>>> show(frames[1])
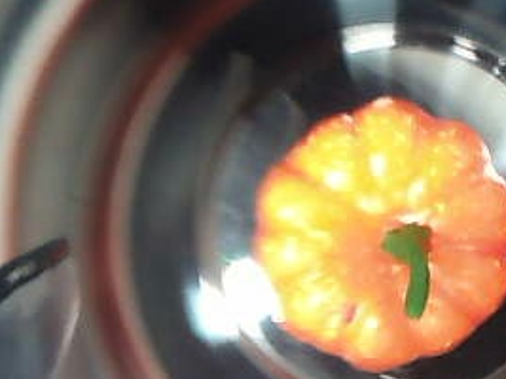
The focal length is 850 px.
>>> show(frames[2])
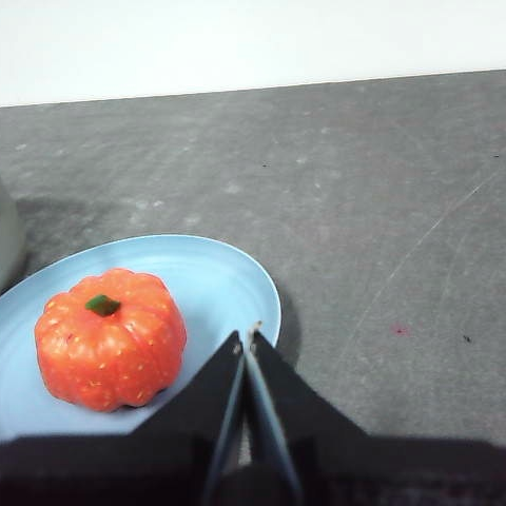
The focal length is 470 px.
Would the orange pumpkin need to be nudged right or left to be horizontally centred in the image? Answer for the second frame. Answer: right
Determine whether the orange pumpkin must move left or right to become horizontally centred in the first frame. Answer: left
